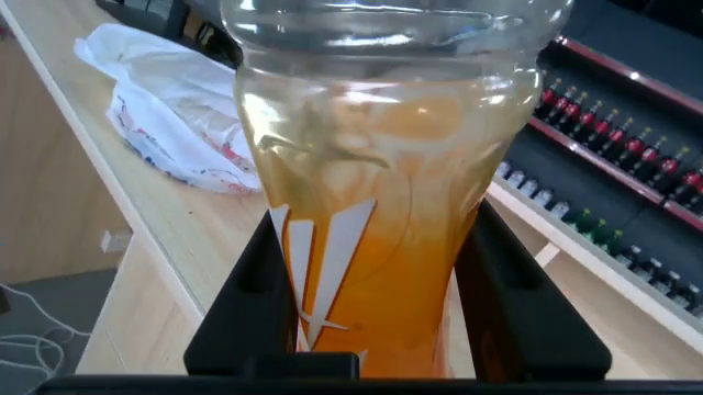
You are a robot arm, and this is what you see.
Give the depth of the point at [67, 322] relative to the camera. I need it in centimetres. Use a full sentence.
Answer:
Relative to the camera, the point at [67, 322] sits at a depth of 102.9 centimetres.
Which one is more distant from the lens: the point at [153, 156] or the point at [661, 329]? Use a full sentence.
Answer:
Between the point at [153, 156] and the point at [661, 329], the greater distance from the camera belongs to the point at [153, 156].
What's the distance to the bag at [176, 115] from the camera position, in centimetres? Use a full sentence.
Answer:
The bag at [176, 115] appears at a camera distance of 44.0 centimetres.
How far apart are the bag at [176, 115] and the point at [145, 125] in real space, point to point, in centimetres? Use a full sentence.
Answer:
Going straight from the bag at [176, 115] to the point at [145, 125] covers 3.6 centimetres.
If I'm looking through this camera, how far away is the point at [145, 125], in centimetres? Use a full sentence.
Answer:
From where the picture was taken, the point at [145, 125] is about 42.6 centimetres away.
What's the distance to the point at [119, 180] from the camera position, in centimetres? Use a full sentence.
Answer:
Looking through the camera, the point at [119, 180] is about 37.1 centimetres away.
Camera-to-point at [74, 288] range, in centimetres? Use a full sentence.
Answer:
The point at [74, 288] sits 111.6 centimetres from the camera.
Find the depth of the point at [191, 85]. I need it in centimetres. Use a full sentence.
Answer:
The distance between the camera and the point at [191, 85] comes out to 52.0 centimetres.
